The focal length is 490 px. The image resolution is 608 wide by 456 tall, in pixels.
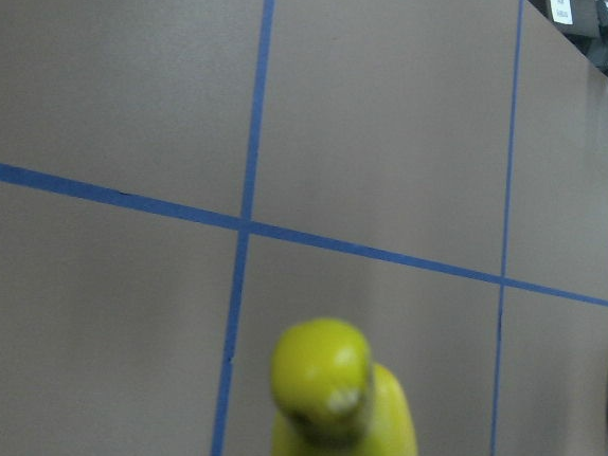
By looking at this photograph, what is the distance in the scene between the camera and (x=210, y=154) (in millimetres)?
358

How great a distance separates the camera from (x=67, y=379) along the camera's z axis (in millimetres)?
292

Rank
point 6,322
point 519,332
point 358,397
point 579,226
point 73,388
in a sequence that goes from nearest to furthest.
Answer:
point 358,397 → point 6,322 → point 73,388 → point 519,332 → point 579,226

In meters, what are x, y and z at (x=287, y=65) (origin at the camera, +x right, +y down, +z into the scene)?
(-0.014, -0.134, 0.405)

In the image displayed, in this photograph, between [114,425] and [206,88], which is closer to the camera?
[114,425]

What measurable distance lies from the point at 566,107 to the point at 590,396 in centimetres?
44.9

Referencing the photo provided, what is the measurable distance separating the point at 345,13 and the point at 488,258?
33.0 cm

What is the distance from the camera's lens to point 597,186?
806 millimetres

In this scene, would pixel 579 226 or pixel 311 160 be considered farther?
pixel 579 226

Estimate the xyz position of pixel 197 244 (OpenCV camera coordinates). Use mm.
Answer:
(-76, 12, 350)

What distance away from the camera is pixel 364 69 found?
1.522 ft

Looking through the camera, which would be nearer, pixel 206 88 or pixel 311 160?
pixel 206 88

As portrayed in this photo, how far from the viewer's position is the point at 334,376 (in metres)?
0.111

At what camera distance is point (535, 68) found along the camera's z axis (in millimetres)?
679

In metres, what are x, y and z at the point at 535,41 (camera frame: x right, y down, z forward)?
(0.317, -0.256, 0.681)

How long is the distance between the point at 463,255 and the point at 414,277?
9.0 cm

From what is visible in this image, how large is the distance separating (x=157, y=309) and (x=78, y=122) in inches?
5.11

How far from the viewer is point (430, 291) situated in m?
0.520

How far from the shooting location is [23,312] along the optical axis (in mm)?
279

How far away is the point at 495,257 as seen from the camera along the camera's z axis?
603 mm

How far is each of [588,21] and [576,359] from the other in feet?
2.008

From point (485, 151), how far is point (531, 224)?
140 mm

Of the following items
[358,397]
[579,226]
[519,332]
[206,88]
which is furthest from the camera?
[579,226]
